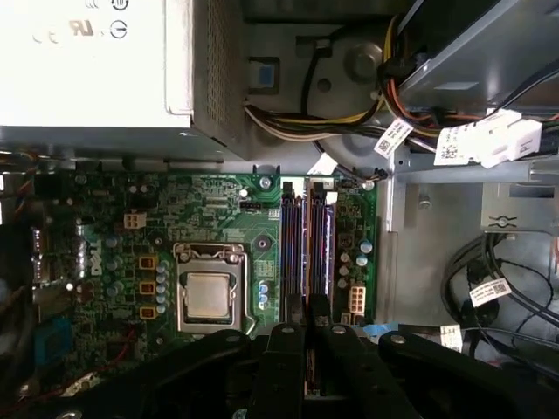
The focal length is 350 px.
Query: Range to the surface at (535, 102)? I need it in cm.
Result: 22.2 centimetres, roughly.
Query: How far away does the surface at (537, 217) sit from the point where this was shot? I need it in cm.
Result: Depth: 20.1 centimetres.
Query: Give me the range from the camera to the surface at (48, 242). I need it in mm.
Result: I'd say 250 millimetres.
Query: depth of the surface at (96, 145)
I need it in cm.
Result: It's about 16.0 centimetres away.
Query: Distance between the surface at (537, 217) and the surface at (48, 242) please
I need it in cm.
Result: approx 32.5 centimetres
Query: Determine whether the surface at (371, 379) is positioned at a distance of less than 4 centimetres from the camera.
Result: No
